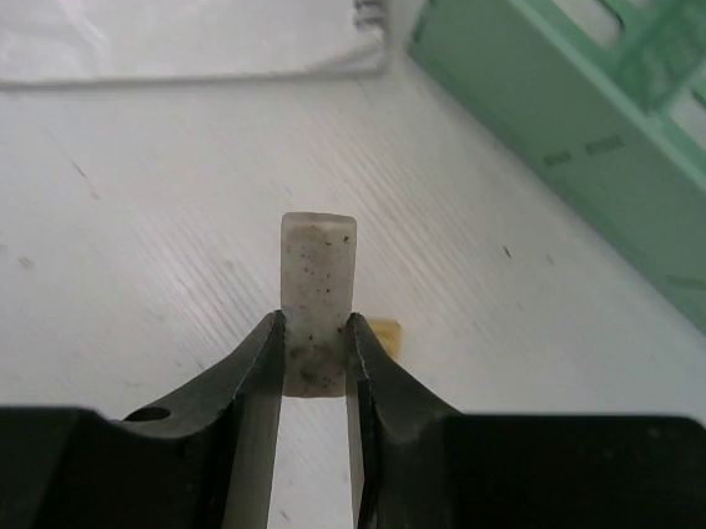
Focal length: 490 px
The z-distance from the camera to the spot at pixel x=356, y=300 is 24.4 centimetres.
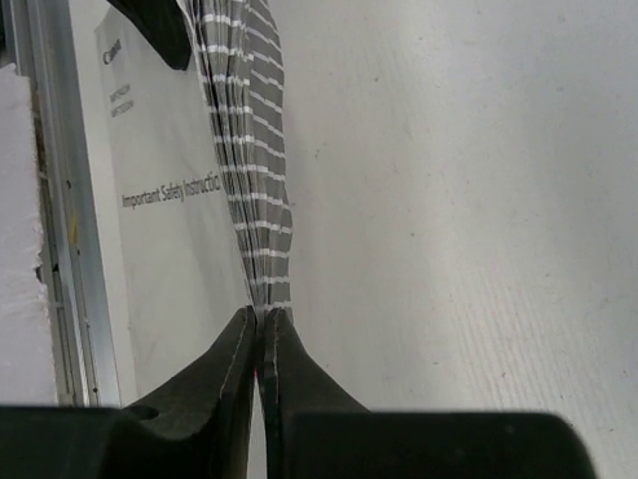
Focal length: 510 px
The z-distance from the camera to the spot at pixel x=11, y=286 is 33.4 centimetres.
